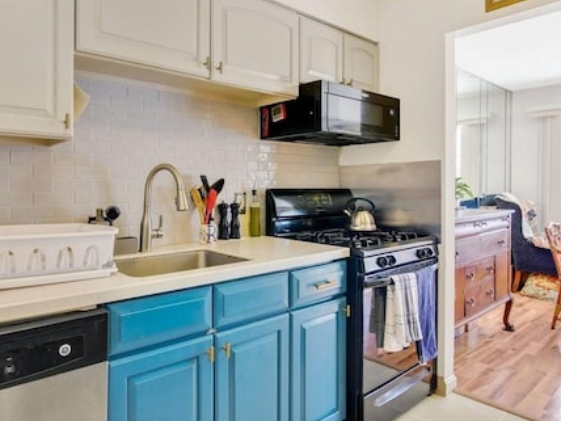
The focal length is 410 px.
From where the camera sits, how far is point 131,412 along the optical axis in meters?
1.26

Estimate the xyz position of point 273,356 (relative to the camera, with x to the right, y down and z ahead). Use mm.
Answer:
(-37, 583, 1704)

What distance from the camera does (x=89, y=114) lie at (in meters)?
1.73

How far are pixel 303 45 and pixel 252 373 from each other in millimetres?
1640

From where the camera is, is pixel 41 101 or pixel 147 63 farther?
pixel 147 63

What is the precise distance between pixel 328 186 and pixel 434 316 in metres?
1.02

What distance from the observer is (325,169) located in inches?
113

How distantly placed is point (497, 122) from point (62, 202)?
5798 millimetres

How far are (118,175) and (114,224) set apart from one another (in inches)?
9.1

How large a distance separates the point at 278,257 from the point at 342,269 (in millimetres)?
410

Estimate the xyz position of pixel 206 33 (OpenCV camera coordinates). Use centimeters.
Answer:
(-33, -79, 178)

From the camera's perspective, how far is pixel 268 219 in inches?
97.0

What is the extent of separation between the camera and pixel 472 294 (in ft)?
10.8

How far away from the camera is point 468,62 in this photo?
4.53 metres

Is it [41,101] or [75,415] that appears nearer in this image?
[75,415]

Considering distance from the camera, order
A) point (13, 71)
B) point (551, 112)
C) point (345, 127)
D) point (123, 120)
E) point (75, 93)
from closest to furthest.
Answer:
point (13, 71)
point (75, 93)
point (123, 120)
point (345, 127)
point (551, 112)

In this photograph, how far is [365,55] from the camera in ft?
8.71

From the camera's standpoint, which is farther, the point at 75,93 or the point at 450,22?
the point at 450,22

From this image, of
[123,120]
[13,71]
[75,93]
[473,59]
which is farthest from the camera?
[473,59]

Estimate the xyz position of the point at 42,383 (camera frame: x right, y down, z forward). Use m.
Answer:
(-0.63, 0.46, 1.05)

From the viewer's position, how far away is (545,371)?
2.94m

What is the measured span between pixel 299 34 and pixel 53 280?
1709mm

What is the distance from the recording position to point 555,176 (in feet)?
18.9
